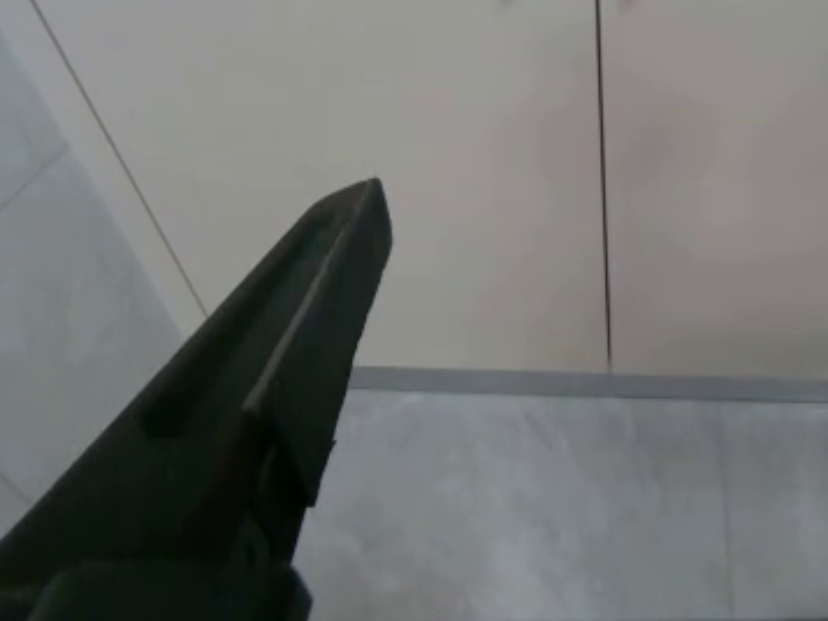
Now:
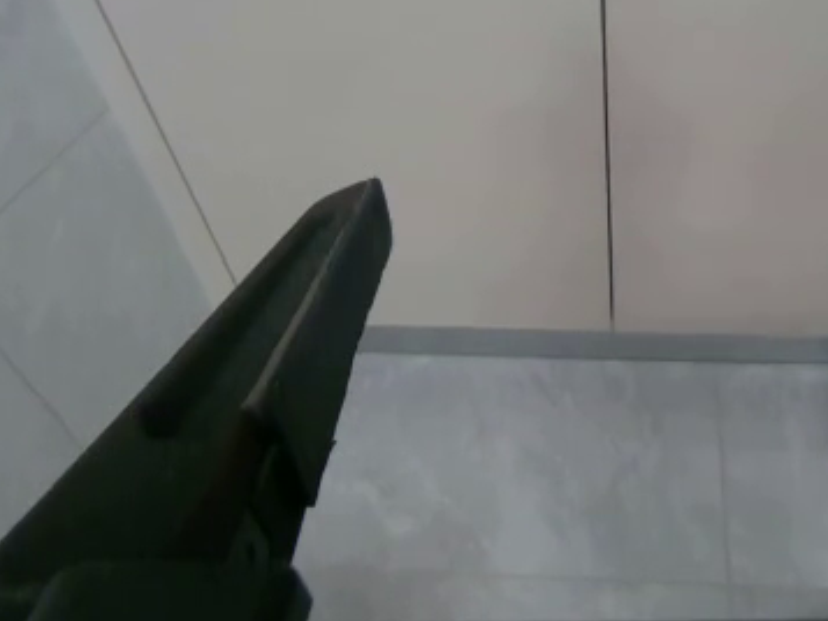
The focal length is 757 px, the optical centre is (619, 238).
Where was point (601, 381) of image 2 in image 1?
[598, 420]
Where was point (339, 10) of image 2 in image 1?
[313, 43]
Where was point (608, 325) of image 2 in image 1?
[605, 367]
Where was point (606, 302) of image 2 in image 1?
[602, 339]
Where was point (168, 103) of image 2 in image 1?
[131, 139]
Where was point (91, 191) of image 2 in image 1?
[48, 234]
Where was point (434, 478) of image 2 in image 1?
[421, 526]
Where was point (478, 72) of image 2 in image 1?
[465, 108]
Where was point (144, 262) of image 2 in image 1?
[110, 306]
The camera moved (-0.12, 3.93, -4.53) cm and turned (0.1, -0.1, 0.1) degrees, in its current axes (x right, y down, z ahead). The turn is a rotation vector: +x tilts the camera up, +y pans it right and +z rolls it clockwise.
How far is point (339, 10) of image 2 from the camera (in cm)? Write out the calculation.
Same point in image 1: (313, 43)
Lens distortion: small
Without the rotation = (313, 43) rotated by (-0.1, 0.1, -0.1) degrees = (314, 45)
Disparity in y = 45 - 10 = 35 px
Pixels from centre = 45 - 238 = -193 px
Depth = (focal length · move down - pixels from centre · move ahead) / disparity = (757 · 3.93 - (-193) · (-4.53)) / 35 = (2975.01 - 874.29) / 35 = 2100.72 / 35 = 60.0 cm
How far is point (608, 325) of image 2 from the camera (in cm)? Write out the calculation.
Same point in image 1: (605, 367)
Lens distortion: small
Without the rotation = (605, 367) rotated by (-0.1, 0.1, -0.1) degrees = (607, 368)
Disparity in y = 368 - 325 = 43 px
Pixels from centre = 368 - 238 = 130 px
Depth = (focal length · move down - pixels from centre · move ahead) / disparity = (757 · 3.93 - 130 · (-4.53)) / 43 = (2975.01 - (-588.9)) / 43 = 3563.91 / 43 = 82.9 cm
